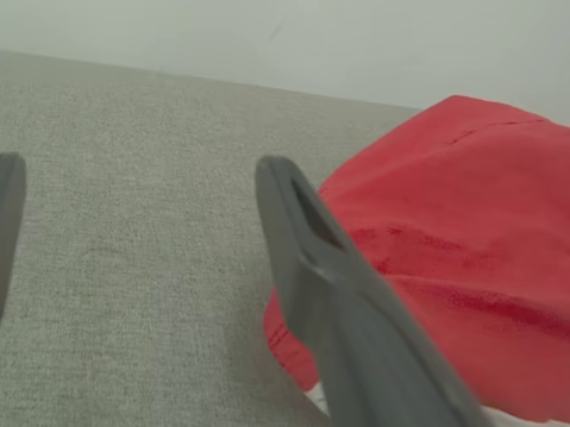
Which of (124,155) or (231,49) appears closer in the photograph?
(124,155)

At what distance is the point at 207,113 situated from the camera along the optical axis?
16.48 inches

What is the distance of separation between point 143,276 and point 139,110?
168 millimetres

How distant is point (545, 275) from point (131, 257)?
18.0 centimetres

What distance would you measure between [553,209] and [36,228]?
0.250 metres

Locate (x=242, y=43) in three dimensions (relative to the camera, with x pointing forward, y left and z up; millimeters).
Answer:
(686, 47, 203)

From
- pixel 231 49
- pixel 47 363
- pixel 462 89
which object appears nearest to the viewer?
pixel 47 363

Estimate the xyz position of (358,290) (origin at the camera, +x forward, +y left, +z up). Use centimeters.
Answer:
(8.1, -0.9, -1.0)

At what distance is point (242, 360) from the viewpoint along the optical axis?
248 mm

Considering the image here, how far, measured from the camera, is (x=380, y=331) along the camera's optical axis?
7.7 centimetres

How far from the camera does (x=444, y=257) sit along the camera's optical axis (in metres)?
0.266

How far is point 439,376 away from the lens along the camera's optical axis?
73mm

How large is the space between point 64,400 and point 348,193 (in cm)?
14.7

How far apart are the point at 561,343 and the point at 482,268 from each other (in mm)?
38

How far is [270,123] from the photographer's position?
17.16 inches

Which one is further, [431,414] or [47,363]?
[47,363]

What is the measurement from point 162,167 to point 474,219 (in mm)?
162

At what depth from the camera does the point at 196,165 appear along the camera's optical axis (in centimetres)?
34.8

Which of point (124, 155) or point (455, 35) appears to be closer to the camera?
point (124, 155)

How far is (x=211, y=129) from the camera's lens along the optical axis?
15.56 inches

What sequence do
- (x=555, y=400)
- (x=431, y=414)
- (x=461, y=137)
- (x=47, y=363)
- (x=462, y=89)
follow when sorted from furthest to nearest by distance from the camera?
1. (x=462, y=89)
2. (x=461, y=137)
3. (x=555, y=400)
4. (x=47, y=363)
5. (x=431, y=414)

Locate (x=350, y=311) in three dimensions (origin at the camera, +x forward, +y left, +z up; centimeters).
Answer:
(8.0, -0.8, -1.2)

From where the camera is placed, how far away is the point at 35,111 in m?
0.350
